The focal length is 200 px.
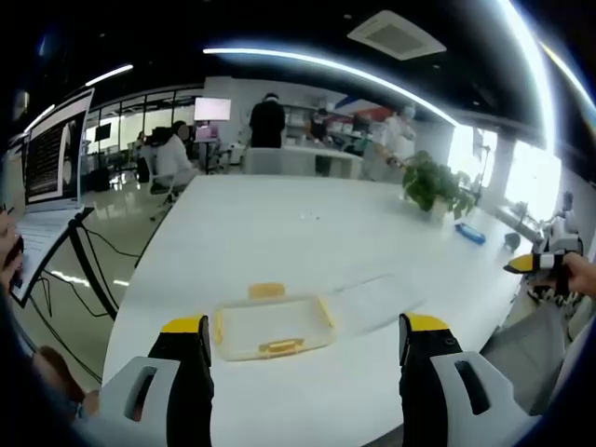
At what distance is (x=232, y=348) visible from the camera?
0.757ft

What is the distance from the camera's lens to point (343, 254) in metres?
0.492

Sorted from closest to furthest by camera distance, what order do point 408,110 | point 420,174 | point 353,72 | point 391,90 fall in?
1. point 420,174
2. point 408,110
3. point 353,72
4. point 391,90

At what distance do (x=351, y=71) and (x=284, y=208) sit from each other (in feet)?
12.221

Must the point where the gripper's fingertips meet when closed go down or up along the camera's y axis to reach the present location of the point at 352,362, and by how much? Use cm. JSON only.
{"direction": "down", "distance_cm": 15.0}

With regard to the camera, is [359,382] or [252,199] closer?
[359,382]

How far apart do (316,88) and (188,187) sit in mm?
4442

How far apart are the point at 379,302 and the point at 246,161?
3.342 ft

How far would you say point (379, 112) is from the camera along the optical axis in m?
4.159

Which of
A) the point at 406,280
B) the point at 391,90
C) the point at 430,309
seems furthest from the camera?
the point at 391,90

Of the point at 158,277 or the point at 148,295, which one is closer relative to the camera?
the point at 148,295

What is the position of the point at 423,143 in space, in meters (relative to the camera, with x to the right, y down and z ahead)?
(3.215, -2.159, 4.290)

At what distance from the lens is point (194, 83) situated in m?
3.203

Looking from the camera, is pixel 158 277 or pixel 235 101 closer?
pixel 158 277

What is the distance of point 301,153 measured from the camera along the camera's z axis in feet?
3.820

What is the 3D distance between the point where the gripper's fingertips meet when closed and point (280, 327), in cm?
19.6

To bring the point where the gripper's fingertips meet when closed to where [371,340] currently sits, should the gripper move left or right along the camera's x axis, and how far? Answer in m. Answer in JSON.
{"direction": "right", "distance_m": 0.111}

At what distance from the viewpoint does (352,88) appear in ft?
12.390

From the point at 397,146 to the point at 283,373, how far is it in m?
1.638

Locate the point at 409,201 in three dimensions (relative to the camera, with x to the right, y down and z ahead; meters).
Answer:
(0.628, -0.134, 1.052)

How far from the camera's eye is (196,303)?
0.296m

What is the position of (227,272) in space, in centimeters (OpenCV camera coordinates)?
(-15.9, 10.1, 38.5)

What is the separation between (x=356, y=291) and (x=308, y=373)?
204 mm

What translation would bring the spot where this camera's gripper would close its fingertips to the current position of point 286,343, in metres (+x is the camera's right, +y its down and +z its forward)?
(-0.020, 0.105, 0.099)

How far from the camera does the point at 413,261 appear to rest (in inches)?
19.23

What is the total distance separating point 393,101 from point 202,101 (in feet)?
13.744

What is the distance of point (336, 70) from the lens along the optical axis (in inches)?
123.16
